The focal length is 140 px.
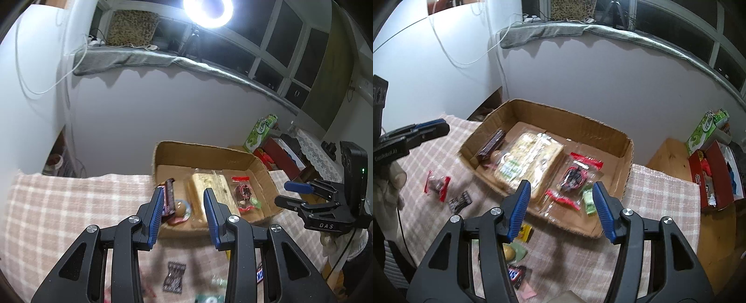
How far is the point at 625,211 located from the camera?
0.07m

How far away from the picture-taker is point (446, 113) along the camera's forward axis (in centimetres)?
43.6

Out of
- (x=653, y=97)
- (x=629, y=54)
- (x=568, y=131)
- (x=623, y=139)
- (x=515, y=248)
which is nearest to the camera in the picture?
(x=515, y=248)

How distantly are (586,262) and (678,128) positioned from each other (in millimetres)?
745

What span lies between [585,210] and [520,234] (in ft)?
0.35

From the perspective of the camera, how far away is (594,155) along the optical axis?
0.26 m

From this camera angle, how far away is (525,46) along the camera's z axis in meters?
0.52

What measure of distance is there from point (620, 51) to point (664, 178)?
46.9 centimetres

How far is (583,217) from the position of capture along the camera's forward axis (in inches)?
7.75

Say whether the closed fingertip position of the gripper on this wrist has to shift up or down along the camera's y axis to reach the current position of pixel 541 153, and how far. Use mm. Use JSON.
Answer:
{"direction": "up", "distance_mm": 27}

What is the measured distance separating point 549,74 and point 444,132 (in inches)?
22.63

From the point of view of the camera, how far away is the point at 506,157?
8.73 inches

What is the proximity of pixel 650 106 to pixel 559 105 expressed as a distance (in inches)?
17.96

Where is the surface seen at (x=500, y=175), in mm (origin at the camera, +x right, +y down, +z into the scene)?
(-91, 43, 205)

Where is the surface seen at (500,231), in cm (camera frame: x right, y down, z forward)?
(-3.2, 4.5, 6.3)

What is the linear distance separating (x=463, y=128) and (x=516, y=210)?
0.36 metres

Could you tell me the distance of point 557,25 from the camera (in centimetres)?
41.4

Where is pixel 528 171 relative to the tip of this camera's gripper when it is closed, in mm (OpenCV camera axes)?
(-49, -1, 84)

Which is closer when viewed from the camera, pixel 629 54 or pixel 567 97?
pixel 629 54

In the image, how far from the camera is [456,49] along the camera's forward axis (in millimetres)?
359

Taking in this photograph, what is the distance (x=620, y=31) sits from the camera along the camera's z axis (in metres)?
0.37

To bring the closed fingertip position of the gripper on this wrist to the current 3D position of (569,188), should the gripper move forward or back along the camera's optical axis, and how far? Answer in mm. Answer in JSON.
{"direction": "forward", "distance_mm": 69}

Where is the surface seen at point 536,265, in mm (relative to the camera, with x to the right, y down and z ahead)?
(-35, 172, 154)

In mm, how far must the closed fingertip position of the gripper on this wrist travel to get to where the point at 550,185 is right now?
96

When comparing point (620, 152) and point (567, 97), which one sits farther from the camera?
point (567, 97)

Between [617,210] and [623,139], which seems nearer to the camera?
[617,210]

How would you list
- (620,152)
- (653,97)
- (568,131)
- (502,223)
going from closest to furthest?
(502,223) → (620,152) → (568,131) → (653,97)
